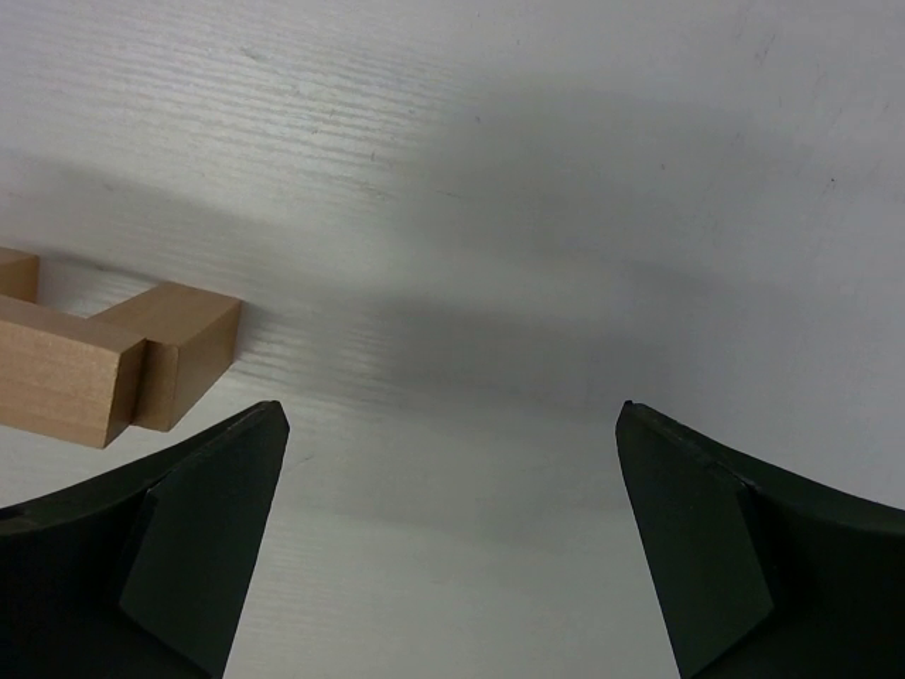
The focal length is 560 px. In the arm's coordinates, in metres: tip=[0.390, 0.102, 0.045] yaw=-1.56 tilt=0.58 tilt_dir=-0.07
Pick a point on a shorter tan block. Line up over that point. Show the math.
Shorter tan block: at (187, 324)
Spot straight below the gripper: (443, 366)
Offset right in the picture ≈ -0.069 m
Offset up in the picture ≈ 0.025 m
Picture right, in the arm's axes = (cos(yaw), sin(yaw)) = (cos(-1.56), sin(-1.56)) = (0.011, -1.000)
Picture up, in the arm's axes = (-sin(yaw), cos(yaw)) = (1.000, 0.011)
Move = offset right · picture right + offset up · picture up = -0.069 · (0.011, -1.000) + 0.025 · (1.000, 0.011) = (0.024, 0.069) m
New position = tip + move = (0.390, 0.102) + (0.024, 0.069) = (0.414, 0.171) m
Distance to move = √(0.024² + 0.069²) = 0.073 m
Lined up to begin with (within 0.02 m)? 0.073 ≥ 0.02, so no
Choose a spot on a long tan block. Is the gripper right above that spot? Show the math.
Long tan block: at (23, 289)
Spot straight below the gripper: (443, 366)
Offset right in the picture ≈ -0.129 m
Offset up in the picture ≈ 0.030 m
Picture right, in the arm's axes = (cos(yaw), sin(yaw)) = (cos(-1.56), sin(-1.56)) = (0.011, -1.000)
Picture up, in the arm's axes = (-sin(yaw), cos(yaw)) = (1.000, 0.011)
Move = offset right · picture right + offset up · picture up = -0.129 · (0.011, -1.000) + 0.030 · (1.000, 0.011) = (0.029, 0.129) m
New position = tip + move = (0.390, 0.102) + (0.029, 0.129) = (0.419, 0.231) m
Distance to move = √(0.029² + 0.129²) = 0.132 m
Lined up (within 0.02 m)? 0.132 ≥ 0.02, so no
